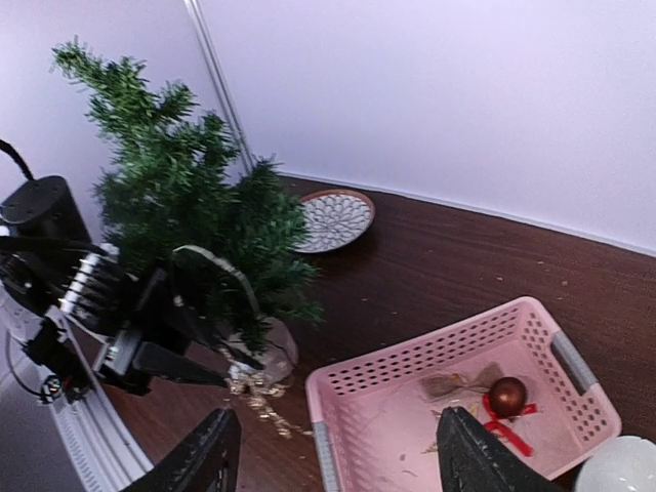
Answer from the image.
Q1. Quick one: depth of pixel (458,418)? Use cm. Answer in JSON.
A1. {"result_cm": 8.0}

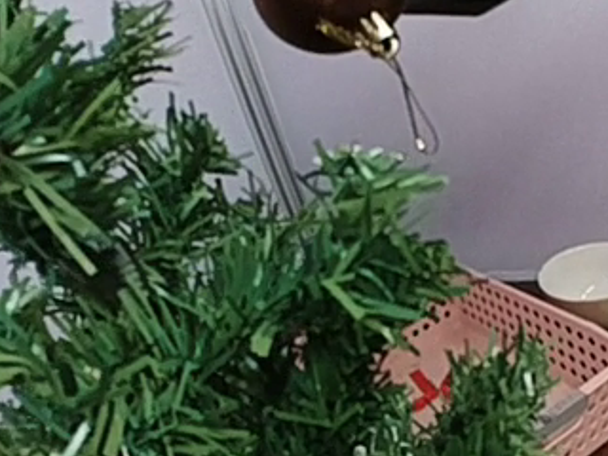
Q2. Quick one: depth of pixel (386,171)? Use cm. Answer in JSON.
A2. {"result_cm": 15.5}

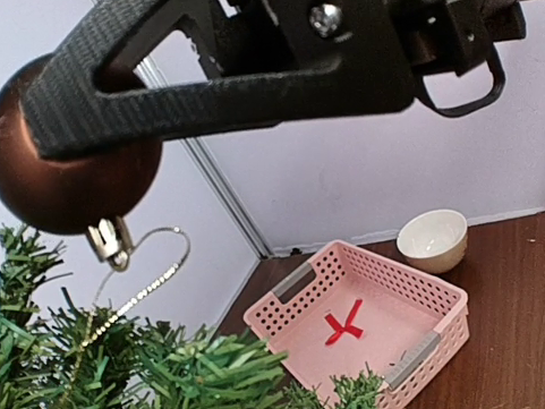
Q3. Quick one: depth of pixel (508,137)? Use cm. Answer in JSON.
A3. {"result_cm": 56.3}

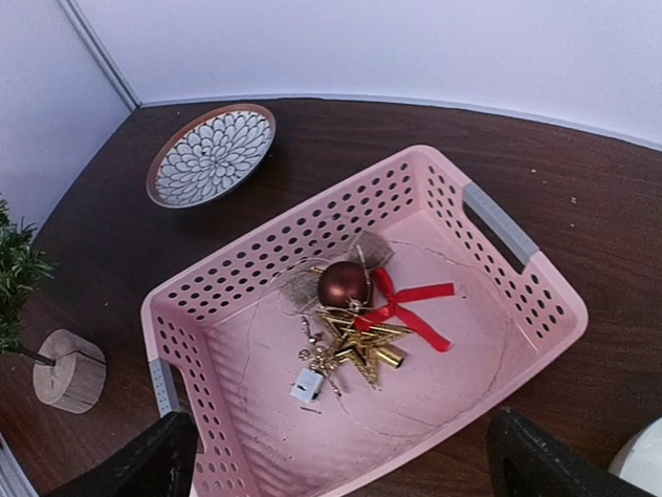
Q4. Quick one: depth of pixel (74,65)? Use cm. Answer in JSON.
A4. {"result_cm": 59.4}

